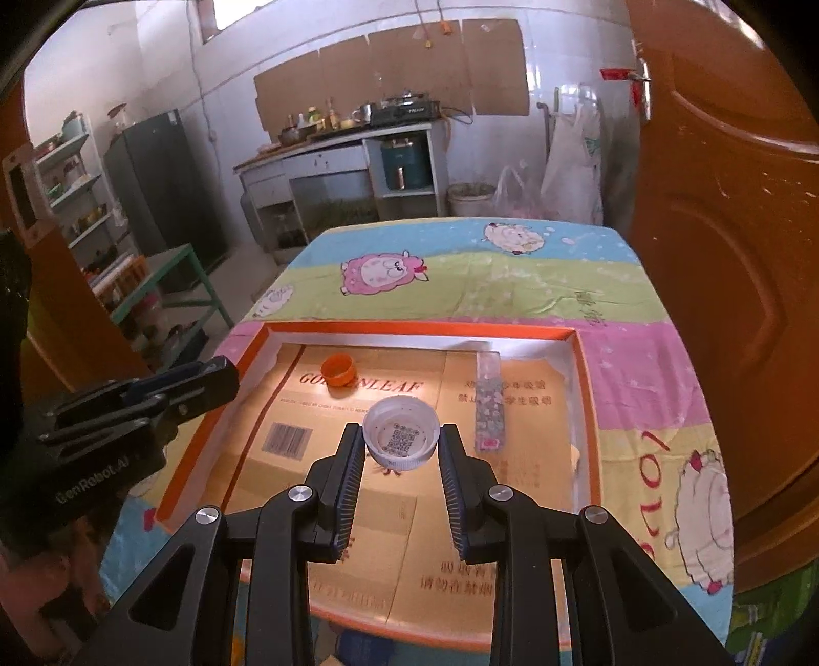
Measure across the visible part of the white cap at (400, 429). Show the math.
Real size ~ 3.1 cm
Edge pixels: (390, 469), (409, 396)
Apparent size = sqrt((409 - 390)**2 + (469 - 396)**2) = 75 px
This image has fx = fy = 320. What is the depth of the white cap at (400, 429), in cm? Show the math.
Distance = focal length * real size / apparent size = 320 * 3.1 / 75 = 13.2 cm
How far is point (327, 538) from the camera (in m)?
0.067
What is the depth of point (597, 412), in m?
0.210
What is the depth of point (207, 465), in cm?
22.3
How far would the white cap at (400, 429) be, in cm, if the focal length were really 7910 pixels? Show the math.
Distance = focal length * real size / apparent size = 7910 * 3.1 / 75 = 326.9 cm
